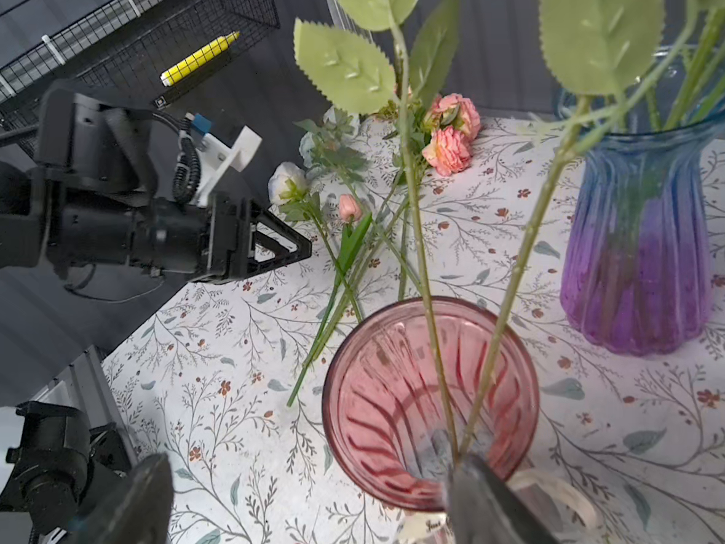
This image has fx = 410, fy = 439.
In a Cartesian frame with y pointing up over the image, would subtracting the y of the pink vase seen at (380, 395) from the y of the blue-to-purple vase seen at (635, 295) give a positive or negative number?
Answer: Positive
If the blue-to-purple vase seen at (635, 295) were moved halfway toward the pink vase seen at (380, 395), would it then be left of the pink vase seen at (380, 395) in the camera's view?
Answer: No
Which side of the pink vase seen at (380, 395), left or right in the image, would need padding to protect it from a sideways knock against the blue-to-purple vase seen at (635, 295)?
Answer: Right
